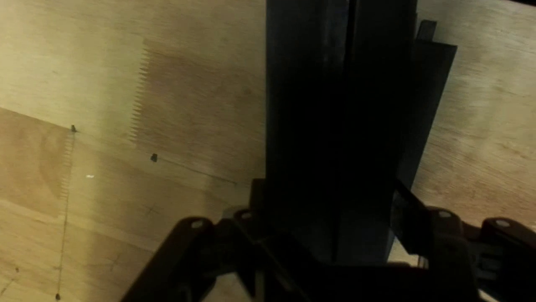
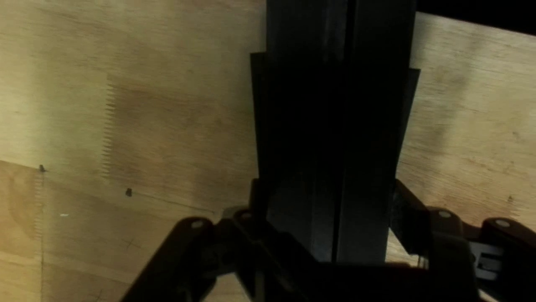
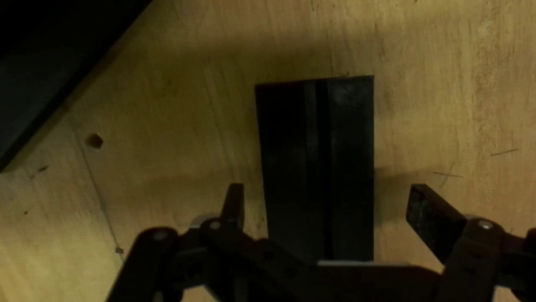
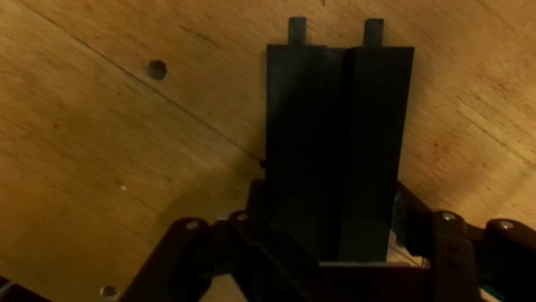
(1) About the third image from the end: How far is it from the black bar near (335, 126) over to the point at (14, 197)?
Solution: The 3D distance between the black bar near (335, 126) and the point at (14, 197) comes to 0.239 m.
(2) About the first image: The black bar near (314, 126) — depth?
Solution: The camera sees the black bar near (314, 126) at a depth of 0.136 m.
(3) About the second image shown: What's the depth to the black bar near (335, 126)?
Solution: Relative to the camera, the black bar near (335, 126) sits at a depth of 0.137 m.
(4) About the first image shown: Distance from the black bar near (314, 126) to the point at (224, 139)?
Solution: distance from the point at (224, 139) to the black bar near (314, 126) is roughly 0.089 m
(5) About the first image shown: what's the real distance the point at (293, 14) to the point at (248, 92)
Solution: The actual distance between the point at (293, 14) and the point at (248, 92) is close to 0.082 m.
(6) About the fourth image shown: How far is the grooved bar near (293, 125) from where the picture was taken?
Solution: The depth of the grooved bar near (293, 125) is 0.143 m.
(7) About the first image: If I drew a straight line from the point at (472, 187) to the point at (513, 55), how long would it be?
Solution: The point at (513, 55) lies at a distance from the point at (472, 187) of about 0.078 m.
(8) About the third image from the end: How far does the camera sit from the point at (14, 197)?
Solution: Measured from the camera, the point at (14, 197) is 0.226 m away.
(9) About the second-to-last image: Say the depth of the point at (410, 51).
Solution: The point at (410, 51) appears at a camera distance of 0.174 m.
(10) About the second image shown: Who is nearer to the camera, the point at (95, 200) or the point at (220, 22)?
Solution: Of the two, the point at (95, 200) and the point at (220, 22), the one nearest the camera is the point at (220, 22).
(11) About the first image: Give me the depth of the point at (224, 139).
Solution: The distance between the lens and the point at (224, 139) is 0.209 m.
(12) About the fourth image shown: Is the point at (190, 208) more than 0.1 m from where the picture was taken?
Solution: yes
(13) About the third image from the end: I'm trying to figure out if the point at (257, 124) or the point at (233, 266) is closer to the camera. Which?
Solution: In the comparison between the point at (257, 124) and the point at (233, 266), the closer to the camera is the point at (233, 266).
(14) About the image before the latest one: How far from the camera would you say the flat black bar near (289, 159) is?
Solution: The z-distance from the camera to the flat black bar near (289, 159) is 0.171 m.
